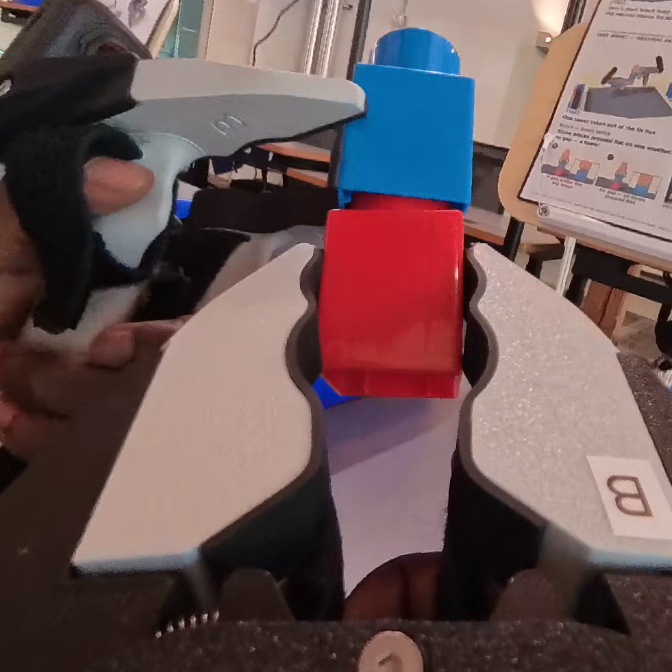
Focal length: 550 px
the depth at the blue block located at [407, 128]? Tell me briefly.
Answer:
Looks like 12.9 cm.
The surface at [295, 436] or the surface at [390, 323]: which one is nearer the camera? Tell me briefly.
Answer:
The surface at [295, 436] is nearer.
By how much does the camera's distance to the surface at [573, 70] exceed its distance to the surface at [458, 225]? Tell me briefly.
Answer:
44.0 cm, approximately.
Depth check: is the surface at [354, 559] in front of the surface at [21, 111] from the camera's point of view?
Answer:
nope
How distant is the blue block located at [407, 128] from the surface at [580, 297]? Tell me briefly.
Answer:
The distance is about 211.6 cm.
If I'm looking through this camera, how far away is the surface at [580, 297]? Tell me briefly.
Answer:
It's 202.1 cm away.
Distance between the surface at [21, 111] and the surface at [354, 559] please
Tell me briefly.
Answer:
They're about 22.8 cm apart.
